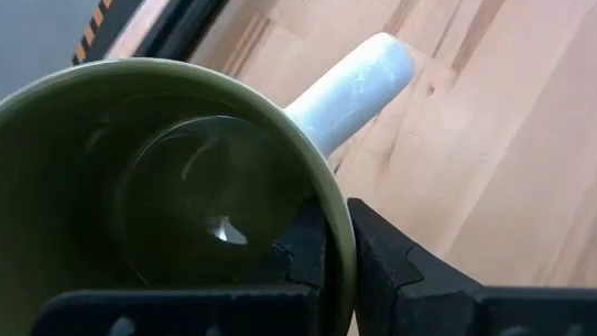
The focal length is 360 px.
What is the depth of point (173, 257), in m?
0.132
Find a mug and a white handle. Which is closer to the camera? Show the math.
Mug: pixel (171, 195), depth ≈ 13.2 cm
White handle: pixel (349, 83), depth ≈ 10.8 cm
Comparison: 10.8 < 13.2
Answer: white handle
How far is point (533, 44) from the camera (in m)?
0.205
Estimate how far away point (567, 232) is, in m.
0.195
